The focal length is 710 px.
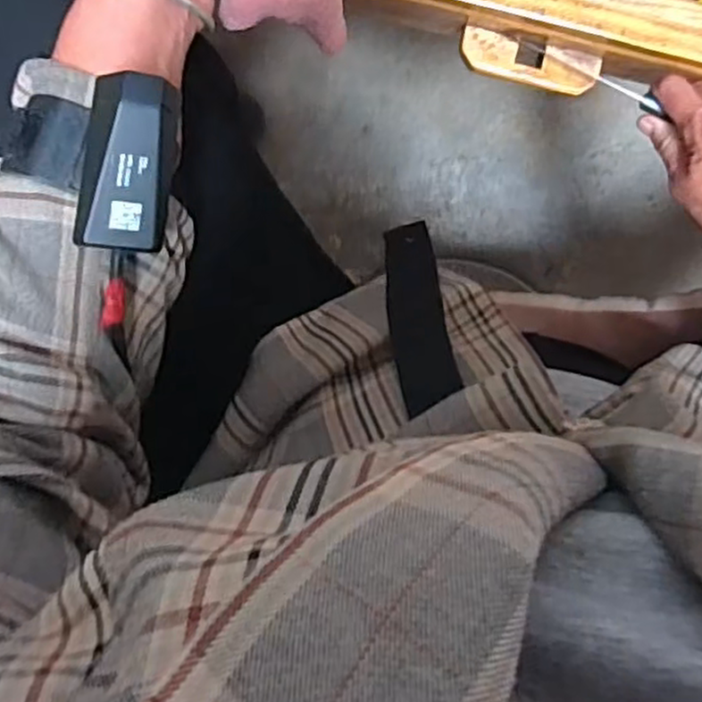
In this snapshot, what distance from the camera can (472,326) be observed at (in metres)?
0.397

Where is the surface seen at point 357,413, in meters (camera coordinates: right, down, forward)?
(0.006, 0.027, 0.369)

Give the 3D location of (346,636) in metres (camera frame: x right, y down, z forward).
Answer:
(0.000, 0.047, 0.135)

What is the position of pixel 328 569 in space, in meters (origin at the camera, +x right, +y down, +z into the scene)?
(-0.003, 0.039, 0.146)

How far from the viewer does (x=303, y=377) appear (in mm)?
381

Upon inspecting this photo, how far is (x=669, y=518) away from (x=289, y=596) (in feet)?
0.338

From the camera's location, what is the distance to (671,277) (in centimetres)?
84.6

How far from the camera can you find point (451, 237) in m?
0.843

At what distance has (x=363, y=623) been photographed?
13.5cm

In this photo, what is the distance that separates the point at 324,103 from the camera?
805 millimetres

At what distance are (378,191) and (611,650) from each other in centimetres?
71.5

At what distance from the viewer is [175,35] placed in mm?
327

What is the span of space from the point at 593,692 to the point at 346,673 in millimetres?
68

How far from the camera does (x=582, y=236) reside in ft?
2.764

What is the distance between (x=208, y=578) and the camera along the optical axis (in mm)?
157

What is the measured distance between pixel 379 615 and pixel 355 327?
268 mm
